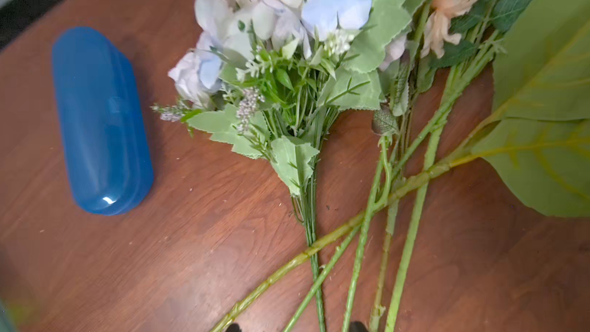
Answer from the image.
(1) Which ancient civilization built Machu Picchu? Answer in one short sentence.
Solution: The Inca built Machu Picchu.
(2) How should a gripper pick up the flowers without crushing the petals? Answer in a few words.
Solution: Grip them gently by the stems.
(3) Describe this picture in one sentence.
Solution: A blue rounded case lies on a reddish-brown wooden-looking surface beside several flower stems with green leaves and pale blooms.
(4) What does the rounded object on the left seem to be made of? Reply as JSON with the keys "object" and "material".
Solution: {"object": "rounded case", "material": "plastic"}
